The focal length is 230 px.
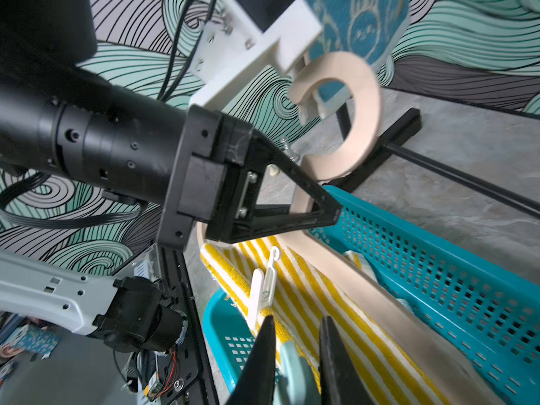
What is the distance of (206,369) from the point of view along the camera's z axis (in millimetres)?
389

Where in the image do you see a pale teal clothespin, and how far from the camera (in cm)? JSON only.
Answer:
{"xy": [295, 371], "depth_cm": 7.0}

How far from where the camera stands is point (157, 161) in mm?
122

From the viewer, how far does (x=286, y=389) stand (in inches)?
2.68

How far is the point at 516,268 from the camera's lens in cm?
26.6

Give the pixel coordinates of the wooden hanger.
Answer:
(350, 280)

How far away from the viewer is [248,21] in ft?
0.396

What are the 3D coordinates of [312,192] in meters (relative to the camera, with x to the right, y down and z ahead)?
(0.029, -0.007, 0.151)

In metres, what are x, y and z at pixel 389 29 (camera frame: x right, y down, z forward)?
(0.145, -0.195, 0.258)

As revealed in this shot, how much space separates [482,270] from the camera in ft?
0.665

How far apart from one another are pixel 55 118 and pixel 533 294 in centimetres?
35.1

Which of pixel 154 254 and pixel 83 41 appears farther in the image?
pixel 154 254

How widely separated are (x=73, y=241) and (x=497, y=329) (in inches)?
31.52

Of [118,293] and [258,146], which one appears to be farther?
[118,293]

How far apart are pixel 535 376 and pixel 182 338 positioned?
0.485 m

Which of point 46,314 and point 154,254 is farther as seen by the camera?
point 154,254

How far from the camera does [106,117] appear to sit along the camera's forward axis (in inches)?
4.72

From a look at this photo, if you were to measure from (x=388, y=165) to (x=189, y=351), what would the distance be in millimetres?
503

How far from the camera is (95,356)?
0.516 m
